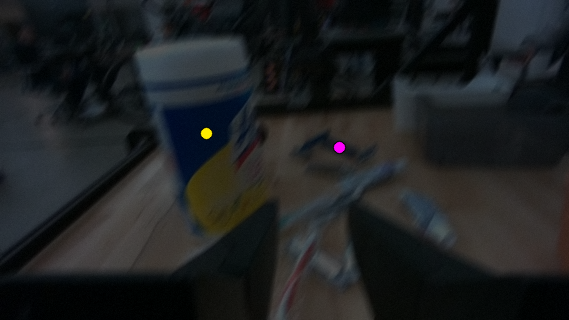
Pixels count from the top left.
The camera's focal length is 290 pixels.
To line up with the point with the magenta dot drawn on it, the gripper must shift right.
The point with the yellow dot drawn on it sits 0.126 metres from the gripper's fingertips.
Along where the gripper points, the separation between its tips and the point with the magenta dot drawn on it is 0.289 metres.
